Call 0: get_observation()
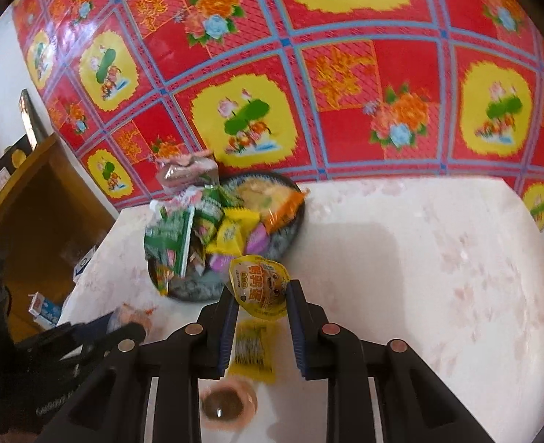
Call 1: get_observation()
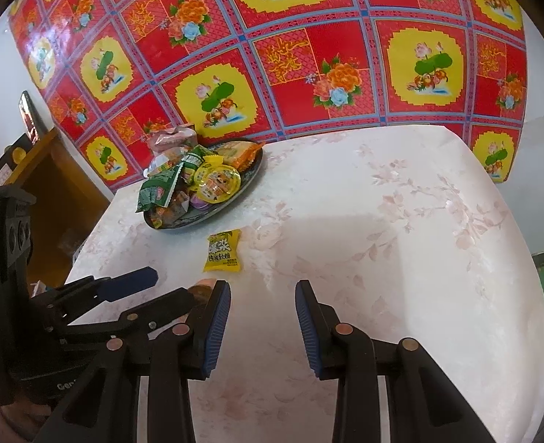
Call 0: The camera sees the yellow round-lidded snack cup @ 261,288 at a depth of 4 inches.
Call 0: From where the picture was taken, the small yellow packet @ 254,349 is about 5 inches away.
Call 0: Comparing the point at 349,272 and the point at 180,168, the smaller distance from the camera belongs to the point at 349,272.
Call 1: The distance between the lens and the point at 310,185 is 9 inches.
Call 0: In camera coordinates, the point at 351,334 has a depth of 3 inches.
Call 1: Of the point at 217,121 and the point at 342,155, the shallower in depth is the point at 342,155.
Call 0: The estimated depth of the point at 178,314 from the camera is 7 inches.
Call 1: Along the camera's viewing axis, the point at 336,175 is 8 inches out.
